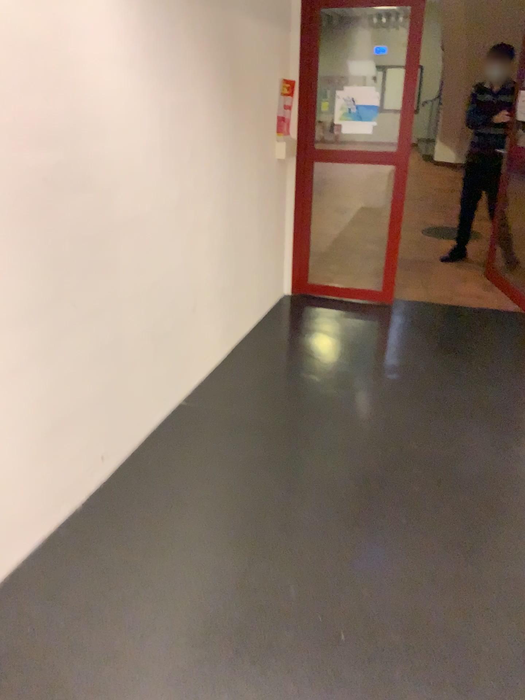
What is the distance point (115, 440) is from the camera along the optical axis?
2467 mm

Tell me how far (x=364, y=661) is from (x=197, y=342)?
1877 mm

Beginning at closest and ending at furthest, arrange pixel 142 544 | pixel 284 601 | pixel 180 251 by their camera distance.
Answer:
pixel 284 601, pixel 142 544, pixel 180 251

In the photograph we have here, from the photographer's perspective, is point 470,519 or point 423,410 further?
point 423,410

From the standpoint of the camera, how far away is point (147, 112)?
2.35 meters

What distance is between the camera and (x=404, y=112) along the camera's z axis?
12.9 ft

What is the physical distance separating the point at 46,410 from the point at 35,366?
17 cm

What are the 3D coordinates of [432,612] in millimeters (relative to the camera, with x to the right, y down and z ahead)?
(529, 838, 1812)

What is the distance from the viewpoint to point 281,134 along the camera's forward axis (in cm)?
409

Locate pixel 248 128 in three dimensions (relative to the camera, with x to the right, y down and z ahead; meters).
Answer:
(-0.07, -1.27, 3.48)

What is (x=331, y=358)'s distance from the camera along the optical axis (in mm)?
3582

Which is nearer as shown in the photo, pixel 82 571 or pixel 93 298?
pixel 82 571

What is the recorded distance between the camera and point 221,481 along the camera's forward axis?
7.95ft

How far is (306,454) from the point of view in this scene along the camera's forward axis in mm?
2629

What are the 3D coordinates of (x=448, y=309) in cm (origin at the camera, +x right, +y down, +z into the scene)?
(140, -25, 436)

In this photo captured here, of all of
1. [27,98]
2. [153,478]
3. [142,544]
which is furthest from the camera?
[153,478]

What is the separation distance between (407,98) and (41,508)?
11.1 feet

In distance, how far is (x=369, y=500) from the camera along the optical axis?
2326 mm

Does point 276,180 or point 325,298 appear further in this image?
point 325,298

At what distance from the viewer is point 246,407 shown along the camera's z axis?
3.01 meters

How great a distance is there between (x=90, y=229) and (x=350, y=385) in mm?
1737

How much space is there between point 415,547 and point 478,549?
0.23 meters

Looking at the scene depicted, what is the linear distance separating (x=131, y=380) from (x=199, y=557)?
2.78ft
